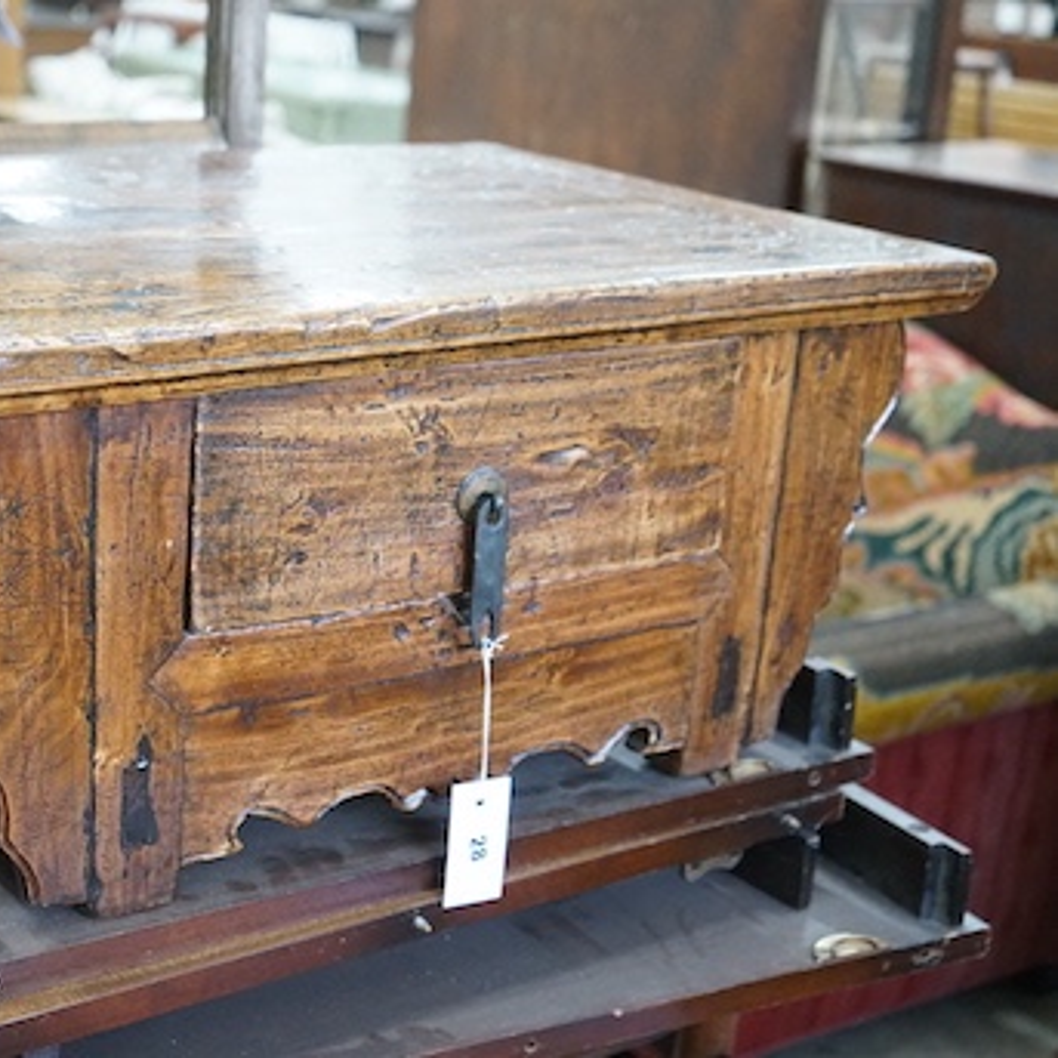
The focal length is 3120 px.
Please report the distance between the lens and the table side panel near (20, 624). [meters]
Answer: Maybe 1.417 m.
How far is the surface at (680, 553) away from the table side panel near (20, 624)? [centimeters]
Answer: The distance is about 39.0 cm.
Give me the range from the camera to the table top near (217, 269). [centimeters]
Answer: Somewhere near 151.3 cm.
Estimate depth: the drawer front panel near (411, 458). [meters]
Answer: The drawer front panel near (411, 458) sits about 1.507 m away.
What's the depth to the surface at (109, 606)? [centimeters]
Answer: Approximately 143.7 cm.
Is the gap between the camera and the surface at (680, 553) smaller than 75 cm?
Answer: no
